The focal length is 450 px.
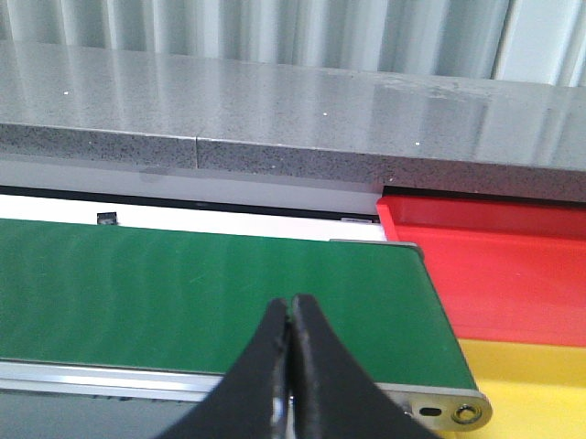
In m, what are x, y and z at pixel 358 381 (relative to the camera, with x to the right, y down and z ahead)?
(0.012, 0.029, 0.076)

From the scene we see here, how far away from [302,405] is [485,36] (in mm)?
1004

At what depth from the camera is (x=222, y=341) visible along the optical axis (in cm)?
26.6

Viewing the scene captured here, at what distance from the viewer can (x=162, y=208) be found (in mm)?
564

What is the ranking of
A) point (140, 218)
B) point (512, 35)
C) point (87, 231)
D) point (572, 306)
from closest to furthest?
1. point (87, 231)
2. point (572, 306)
3. point (140, 218)
4. point (512, 35)

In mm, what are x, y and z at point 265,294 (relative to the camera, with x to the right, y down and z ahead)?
(-17, 58, 307)

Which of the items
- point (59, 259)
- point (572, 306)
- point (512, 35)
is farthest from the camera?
point (512, 35)

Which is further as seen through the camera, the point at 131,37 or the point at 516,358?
the point at 131,37

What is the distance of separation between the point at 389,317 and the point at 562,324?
0.683 feet

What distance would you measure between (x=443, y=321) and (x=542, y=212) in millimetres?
317

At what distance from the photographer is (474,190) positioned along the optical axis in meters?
0.52

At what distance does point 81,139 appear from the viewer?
0.52m

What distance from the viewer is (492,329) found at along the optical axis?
0.39m

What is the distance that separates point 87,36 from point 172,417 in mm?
930

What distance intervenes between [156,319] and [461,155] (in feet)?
1.28

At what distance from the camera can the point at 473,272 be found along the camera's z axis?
0.47 m

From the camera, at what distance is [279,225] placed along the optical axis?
543mm

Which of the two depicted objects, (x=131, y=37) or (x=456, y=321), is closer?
(x=456, y=321)

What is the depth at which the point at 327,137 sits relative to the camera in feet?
1.80

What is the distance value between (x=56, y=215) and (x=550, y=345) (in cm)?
51.4

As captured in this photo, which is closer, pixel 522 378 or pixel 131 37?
pixel 522 378

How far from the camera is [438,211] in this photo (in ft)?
1.77

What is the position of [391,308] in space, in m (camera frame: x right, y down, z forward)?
(0.067, 0.067, 0.301)
